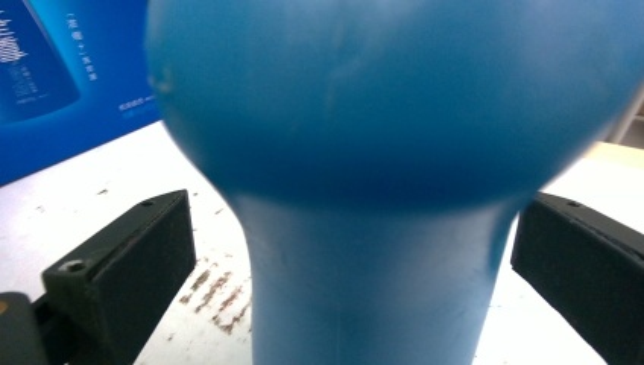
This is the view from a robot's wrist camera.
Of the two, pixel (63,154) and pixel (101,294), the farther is pixel (63,154).
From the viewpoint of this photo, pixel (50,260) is 0.202m away.
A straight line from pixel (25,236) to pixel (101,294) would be 0.230m long.
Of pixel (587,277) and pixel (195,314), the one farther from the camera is pixel (195,314).
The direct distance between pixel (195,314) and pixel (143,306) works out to 0.113m.
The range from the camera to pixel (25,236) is 0.220m.
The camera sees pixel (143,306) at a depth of 0.069m.
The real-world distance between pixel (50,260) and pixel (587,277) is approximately 0.261m.
